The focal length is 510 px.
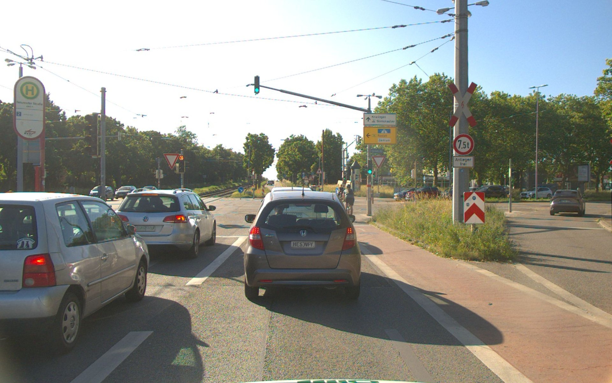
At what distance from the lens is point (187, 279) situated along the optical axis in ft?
29.2

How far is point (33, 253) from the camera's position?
4542 millimetres

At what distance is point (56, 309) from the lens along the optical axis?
4.52 m

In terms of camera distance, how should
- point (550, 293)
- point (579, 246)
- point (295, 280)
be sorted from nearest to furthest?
point (295, 280), point (550, 293), point (579, 246)

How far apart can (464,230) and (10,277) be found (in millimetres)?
10803

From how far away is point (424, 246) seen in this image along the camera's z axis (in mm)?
14475

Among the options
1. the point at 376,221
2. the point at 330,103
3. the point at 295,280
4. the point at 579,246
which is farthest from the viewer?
the point at 330,103

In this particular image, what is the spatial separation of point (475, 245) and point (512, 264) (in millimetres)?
1191

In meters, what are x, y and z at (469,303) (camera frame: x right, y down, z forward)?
(2.22, 1.53, 7.20)

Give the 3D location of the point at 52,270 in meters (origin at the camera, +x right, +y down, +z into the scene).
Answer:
(-2.30, 0.70, 4.58)

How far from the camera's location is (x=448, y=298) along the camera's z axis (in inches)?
297

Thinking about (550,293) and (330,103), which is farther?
(330,103)

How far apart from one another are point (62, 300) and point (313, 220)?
415 centimetres

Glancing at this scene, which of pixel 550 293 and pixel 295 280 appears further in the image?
pixel 550 293

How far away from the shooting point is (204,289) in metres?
7.97

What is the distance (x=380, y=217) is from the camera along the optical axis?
2234cm

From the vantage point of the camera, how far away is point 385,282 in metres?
8.84

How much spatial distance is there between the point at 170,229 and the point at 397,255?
5360 mm

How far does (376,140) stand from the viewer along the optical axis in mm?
29971

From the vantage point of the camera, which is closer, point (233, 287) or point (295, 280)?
point (295, 280)

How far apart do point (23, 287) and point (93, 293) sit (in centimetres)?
74

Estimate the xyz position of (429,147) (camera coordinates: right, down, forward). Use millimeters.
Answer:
(16994, -5601, 73849)

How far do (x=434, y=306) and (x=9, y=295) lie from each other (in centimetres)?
500
